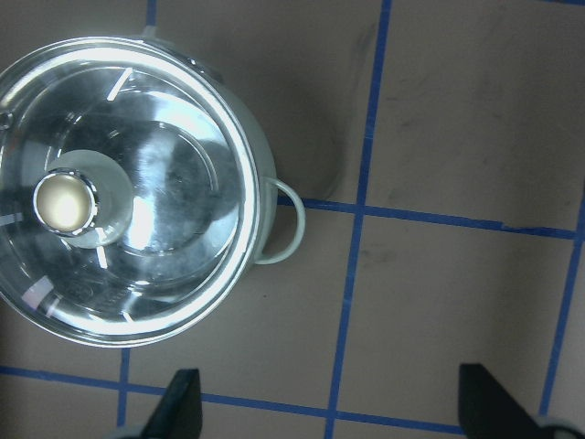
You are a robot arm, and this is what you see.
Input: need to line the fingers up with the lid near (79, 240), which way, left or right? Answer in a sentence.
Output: To grasp the lid, the jaws have to slide left.
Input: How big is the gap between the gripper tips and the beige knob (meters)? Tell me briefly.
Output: The beige knob sits 0.206 meters from the gripper's fingertips.
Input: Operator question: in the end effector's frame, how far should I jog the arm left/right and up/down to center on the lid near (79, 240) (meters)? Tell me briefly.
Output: The gripper should go 0.161 meters left and 0.032 meters up.
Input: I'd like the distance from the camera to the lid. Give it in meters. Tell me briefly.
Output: From the lens, the lid is about 0.291 meters away.
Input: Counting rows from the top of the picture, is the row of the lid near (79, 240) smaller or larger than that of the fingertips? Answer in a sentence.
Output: The row number is smaller for the lid near (79, 240).
